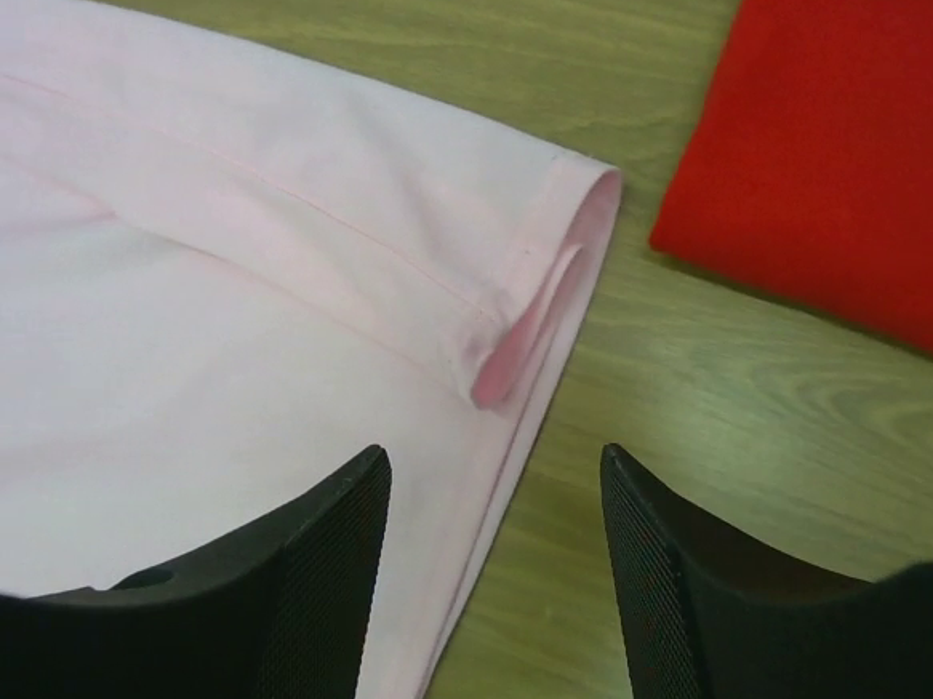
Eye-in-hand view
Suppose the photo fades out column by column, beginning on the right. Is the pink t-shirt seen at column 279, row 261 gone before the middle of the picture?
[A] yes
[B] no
B
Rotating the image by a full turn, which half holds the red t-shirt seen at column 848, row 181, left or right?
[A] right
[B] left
A
